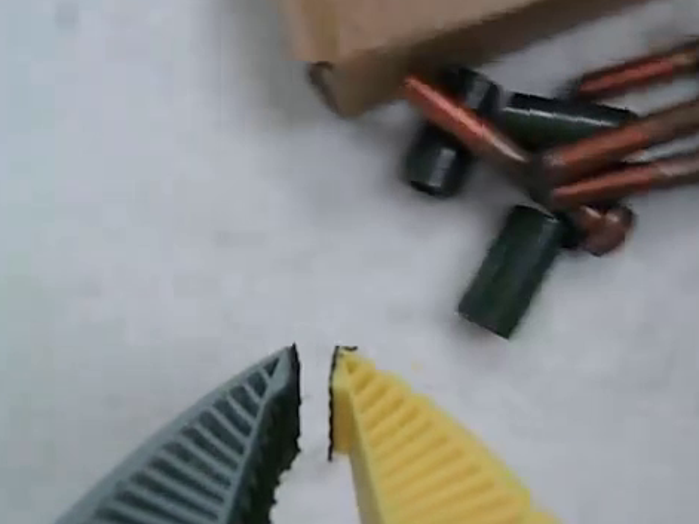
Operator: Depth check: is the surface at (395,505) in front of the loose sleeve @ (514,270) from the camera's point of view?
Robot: Yes
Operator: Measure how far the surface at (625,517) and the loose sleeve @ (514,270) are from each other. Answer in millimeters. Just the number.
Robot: 76
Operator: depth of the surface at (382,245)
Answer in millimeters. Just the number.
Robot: 221
